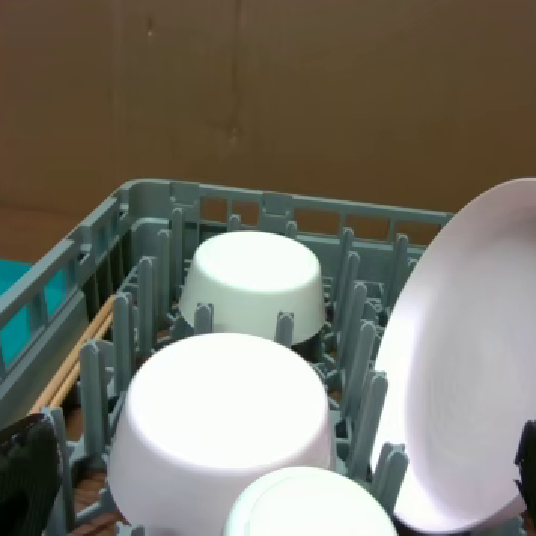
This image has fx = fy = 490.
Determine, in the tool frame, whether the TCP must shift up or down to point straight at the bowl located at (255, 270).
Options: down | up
down
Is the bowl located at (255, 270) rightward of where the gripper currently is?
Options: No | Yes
No
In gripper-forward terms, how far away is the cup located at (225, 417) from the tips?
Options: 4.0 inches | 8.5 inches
4.0 inches
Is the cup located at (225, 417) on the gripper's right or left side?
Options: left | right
left
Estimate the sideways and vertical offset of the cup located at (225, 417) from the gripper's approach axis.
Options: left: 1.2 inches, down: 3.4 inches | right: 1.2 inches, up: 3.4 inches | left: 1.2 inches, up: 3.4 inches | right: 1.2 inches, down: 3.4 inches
left: 1.2 inches, down: 3.4 inches
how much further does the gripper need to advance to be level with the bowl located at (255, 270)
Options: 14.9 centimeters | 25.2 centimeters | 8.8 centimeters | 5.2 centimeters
25.2 centimeters
